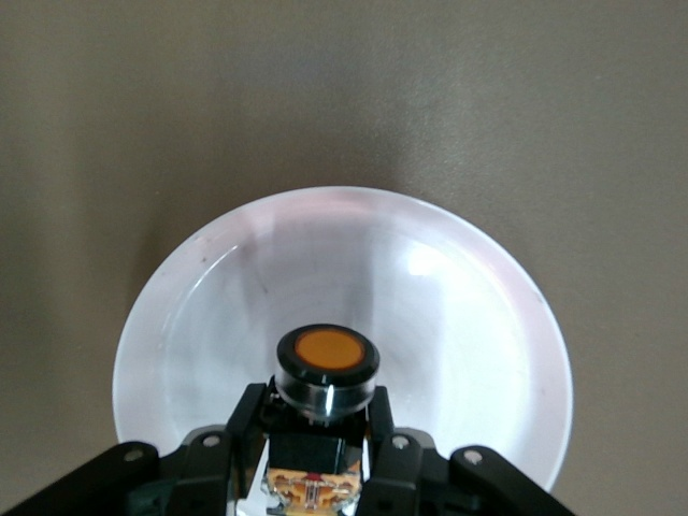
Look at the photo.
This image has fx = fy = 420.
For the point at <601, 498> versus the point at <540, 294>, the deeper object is the point at <601, 498>.
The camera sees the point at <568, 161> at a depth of 0.16m.
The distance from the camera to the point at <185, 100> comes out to 0.16m.
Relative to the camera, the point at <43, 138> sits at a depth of 0.17m.
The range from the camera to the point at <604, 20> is 0.15m.
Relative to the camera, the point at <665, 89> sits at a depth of 0.16m.
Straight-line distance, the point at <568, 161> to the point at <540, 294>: 0.05m.
